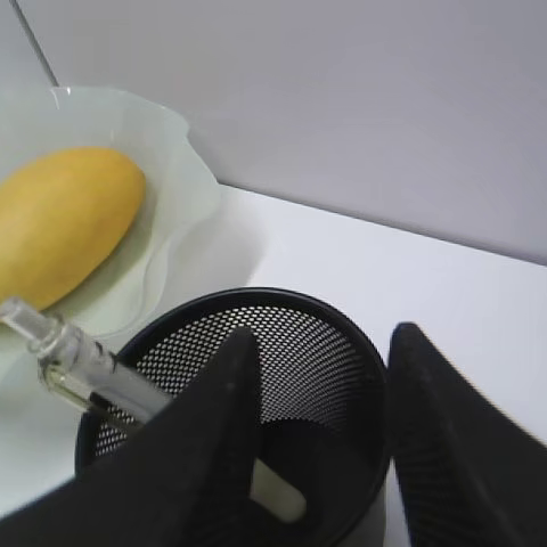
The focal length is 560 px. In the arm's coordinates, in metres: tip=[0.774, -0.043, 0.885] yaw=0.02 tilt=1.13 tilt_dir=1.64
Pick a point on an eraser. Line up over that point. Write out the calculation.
Eraser: at (274, 494)
Spot straight below the gripper: (353, 512)
Error right in the picture ≈ -0.023 m
Error up in the picture ≈ -0.002 m
Picture right, in the arm's axes = (cos(yaw), sin(yaw)) = (cos(0.02), sin(0.02)) = (1.000, 0.020)
Picture up, in the arm's axes = (-sin(yaw), cos(yaw)) = (-0.020, 1.000)
Move = error right × picture right + error up × picture up = -0.023 × (1.000, 0.020) + (-0.002) × (-0.020, 1.000) = (-0.023, -0.002) m
New position = tip + move = (0.774, -0.043) + (-0.023, -0.002) = (0.751, -0.045) m
Distance to move = √((-0.023)² + (-0.002)²) = 0.023 m
Lined up already (within 0.02 m)? 0.023 ≥ 0.02, so no
